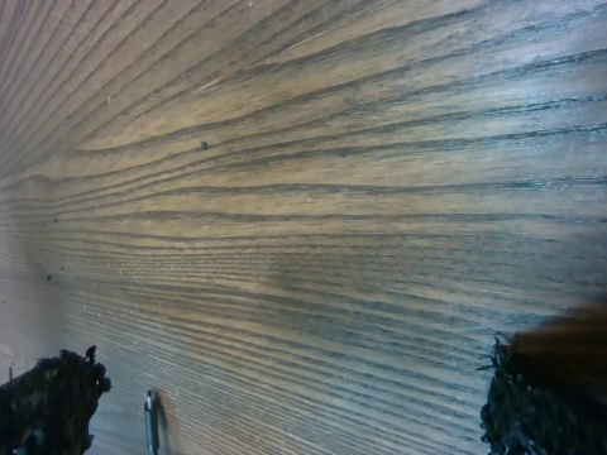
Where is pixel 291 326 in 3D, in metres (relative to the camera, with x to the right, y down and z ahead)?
(-0.004, 0.034, 0.142)

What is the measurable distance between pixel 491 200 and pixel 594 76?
29 millimetres

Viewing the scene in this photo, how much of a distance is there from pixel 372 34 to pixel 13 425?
0.347ft

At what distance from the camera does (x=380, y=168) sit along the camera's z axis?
105 mm

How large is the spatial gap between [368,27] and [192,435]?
8.13 inches

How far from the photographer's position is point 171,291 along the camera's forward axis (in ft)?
0.612

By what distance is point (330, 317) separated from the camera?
0.426 ft

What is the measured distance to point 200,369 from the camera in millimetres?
189

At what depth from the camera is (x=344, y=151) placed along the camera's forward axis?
0.363 ft

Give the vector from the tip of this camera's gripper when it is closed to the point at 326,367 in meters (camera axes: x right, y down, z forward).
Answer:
(0.009, 0.012, 0.042)

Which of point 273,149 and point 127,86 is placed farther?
point 127,86

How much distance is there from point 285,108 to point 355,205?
0.035m

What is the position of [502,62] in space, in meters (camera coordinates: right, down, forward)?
(0.040, -0.033, 0.082)

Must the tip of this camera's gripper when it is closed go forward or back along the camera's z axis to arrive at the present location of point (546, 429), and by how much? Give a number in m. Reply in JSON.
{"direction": "back", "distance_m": 0.017}

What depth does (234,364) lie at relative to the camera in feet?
0.558

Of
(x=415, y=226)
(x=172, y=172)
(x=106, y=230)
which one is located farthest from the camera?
(x=106, y=230)

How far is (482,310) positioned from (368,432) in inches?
2.44

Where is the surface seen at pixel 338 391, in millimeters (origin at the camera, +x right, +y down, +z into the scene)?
(12, 54, 136)

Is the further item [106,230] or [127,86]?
[106,230]

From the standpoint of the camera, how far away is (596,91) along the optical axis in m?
0.074

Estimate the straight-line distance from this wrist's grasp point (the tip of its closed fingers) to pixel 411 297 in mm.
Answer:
37

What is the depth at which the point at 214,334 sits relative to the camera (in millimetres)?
174

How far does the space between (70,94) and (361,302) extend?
17.6cm

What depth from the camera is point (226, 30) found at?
0.411 ft

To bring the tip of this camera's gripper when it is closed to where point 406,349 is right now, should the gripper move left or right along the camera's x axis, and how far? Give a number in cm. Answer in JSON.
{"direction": "right", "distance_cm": 3.0}

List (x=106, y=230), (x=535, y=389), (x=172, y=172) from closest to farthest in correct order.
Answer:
(x=535, y=389) < (x=172, y=172) < (x=106, y=230)

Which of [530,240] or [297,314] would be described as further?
[297,314]
